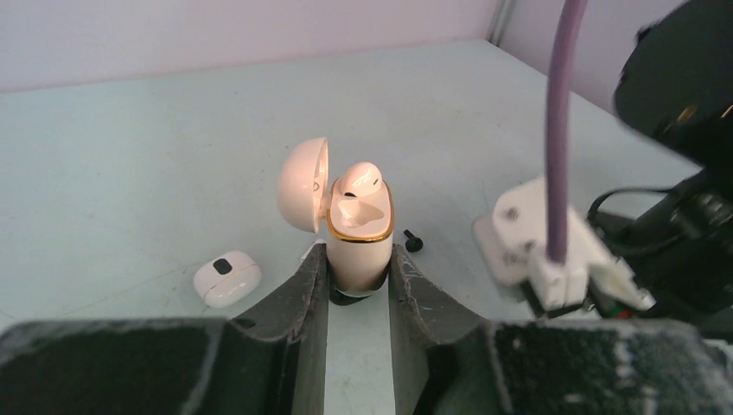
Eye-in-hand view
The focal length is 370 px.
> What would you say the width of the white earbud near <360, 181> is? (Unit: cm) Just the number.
1.5
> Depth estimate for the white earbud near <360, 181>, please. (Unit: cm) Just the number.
13.0
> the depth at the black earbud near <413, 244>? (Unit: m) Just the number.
0.390
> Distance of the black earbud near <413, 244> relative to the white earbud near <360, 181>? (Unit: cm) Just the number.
26.9
